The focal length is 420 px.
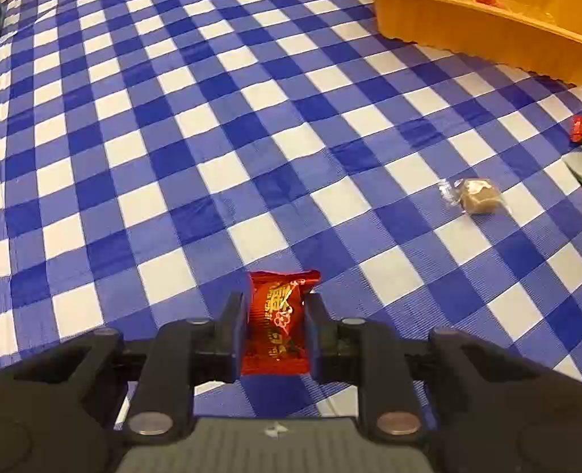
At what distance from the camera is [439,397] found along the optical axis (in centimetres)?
8.5

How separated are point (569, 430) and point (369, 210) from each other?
8.11 inches

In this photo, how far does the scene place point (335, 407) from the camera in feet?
0.634

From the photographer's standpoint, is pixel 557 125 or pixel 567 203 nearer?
pixel 567 203

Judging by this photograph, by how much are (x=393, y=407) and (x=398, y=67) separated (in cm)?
32.0

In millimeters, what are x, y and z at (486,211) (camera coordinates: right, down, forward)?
(125, -14, 249)

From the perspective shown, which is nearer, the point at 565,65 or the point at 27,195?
the point at 27,195

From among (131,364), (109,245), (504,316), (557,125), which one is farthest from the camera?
(557,125)

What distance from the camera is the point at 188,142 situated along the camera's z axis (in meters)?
0.282

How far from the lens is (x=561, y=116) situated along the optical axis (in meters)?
0.301

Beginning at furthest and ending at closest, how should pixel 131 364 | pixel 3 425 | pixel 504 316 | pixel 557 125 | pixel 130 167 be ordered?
1. pixel 557 125
2. pixel 130 167
3. pixel 504 316
4. pixel 131 364
5. pixel 3 425

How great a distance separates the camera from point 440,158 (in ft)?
0.902

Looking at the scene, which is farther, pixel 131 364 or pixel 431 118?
pixel 431 118

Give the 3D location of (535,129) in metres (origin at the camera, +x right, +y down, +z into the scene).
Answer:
(0.198, -0.081, 0.293)

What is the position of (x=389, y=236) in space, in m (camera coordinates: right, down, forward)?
(0.057, 0.000, 0.243)

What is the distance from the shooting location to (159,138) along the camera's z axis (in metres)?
0.285

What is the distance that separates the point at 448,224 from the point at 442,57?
182mm

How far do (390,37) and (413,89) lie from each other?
73mm

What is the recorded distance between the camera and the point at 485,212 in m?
0.250

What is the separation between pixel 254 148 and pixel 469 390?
232 mm

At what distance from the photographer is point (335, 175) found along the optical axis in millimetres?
266

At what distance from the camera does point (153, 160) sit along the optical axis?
27.4cm

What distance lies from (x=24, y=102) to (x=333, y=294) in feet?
1.036
